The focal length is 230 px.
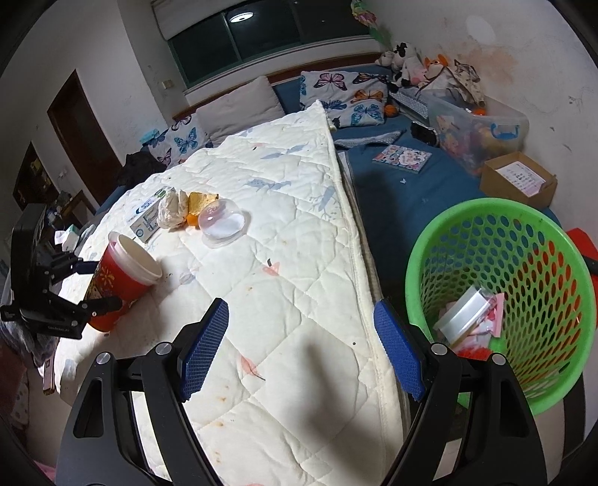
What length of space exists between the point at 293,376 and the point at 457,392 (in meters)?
0.12

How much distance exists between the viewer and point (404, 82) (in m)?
1.08

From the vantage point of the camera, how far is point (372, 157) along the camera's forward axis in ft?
2.96

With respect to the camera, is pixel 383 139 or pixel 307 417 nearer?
pixel 307 417

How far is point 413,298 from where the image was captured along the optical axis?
0.19m

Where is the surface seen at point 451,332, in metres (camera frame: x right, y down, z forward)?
(0.255, 0.156, 0.309)

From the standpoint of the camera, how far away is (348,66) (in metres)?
1.42

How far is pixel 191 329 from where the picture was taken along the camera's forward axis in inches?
3.37

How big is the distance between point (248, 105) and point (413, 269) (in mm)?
1565

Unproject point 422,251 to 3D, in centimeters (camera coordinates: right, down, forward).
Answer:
(12.7, 1.1, 21.8)

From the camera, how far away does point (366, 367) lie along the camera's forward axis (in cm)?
13.2

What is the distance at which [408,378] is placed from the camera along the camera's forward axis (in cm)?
6.8

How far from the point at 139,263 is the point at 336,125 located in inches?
53.41

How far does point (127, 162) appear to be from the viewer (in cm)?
159.2

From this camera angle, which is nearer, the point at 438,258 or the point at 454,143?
the point at 438,258

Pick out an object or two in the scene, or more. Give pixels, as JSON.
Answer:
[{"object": "green mesh basket", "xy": [497, 224]}]

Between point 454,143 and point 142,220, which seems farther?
point 454,143

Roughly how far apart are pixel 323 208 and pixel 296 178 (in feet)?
0.30
